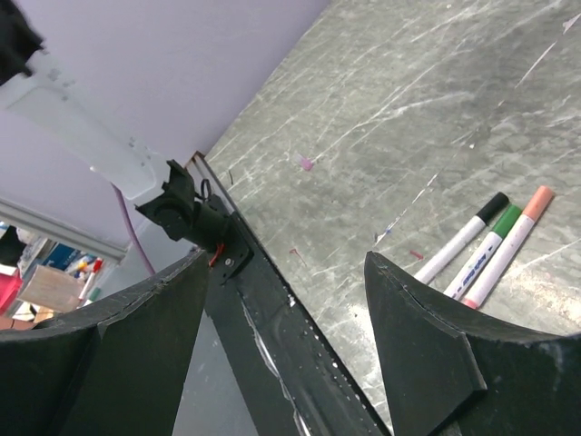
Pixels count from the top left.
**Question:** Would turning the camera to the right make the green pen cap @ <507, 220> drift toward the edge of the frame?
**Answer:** no

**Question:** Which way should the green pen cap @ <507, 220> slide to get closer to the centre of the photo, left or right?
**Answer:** left

